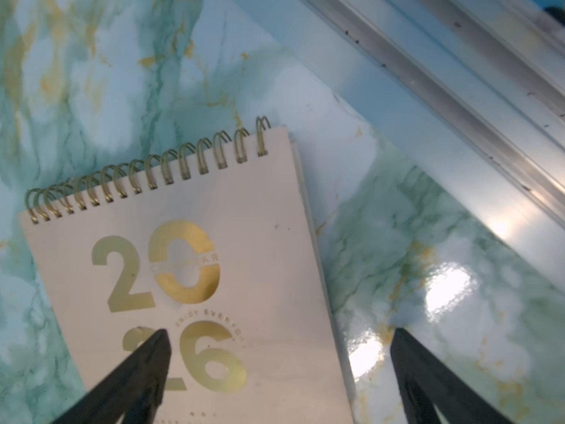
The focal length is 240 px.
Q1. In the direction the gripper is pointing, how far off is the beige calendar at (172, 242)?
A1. 1.9 centimeters

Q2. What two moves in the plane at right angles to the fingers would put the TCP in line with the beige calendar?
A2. left 4.3 centimeters, up 3.2 centimeters

